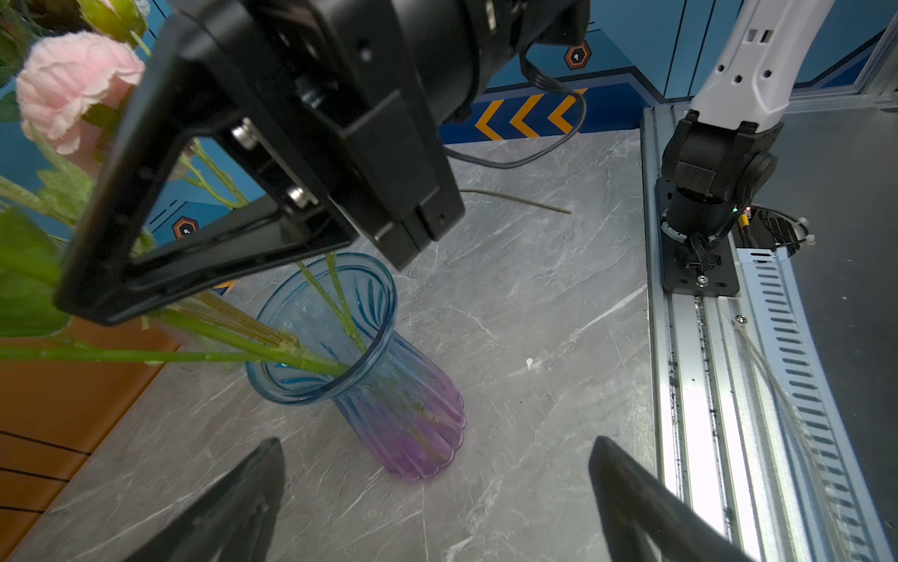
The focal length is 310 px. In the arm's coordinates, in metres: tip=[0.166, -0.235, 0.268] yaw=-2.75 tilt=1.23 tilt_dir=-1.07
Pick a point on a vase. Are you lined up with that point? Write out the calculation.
Vase: pixel (394, 395)
Spot straight below the gripper: (515, 543)
Gap right in the image ≈ -0.063 m
Gap up in the image ≈ 0.072 m
Image right, in the arm's axes = (cos(yaw), sin(yaw)) = (cos(-2.75), sin(-2.75)) = (-0.924, -0.382)
Image up, in the arm's axes = (-sin(yaw), cos(yaw)) = (0.382, -0.924)
Move = gap right * image right + gap up * image up = -0.063 * (-0.924, -0.382) + 0.072 * (0.382, -0.924) = (0.086, -0.042) m
Target = tip + move = (0.166, -0.235) + (0.086, -0.042) = (0.252, -0.277) m
Length of the move = sqrt(0.086^2 + (-0.042)^2) = 0.096 m
Lined up (within 0.02 m)? 0.096 >= 0.02, so no
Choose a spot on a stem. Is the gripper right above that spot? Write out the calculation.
Stem: pixel (353, 334)
Spot straight below the gripper: (515, 543)
Gap right in the image ≈ -0.087 m
Gap up in the image ≈ 0.106 m
Image right, in the arm's axes = (cos(yaw), sin(yaw)) = (cos(-2.75), sin(-2.75)) = (-0.924, -0.382)
Image up, in the arm's axes = (-sin(yaw), cos(yaw)) = (0.382, -0.924)
Move = gap right * image right + gap up * image up = -0.087 * (-0.924, -0.382) + 0.106 * (0.382, -0.924) = (0.121, -0.065) m
Target = tip + move = (0.166, -0.235) + (0.121, -0.065) = (0.287, -0.300) m
Length of the move = sqrt(0.121^2 + (-0.065)^2) = 0.137 m
Lined up (within 0.02 m)? 0.137 >= 0.02, so no
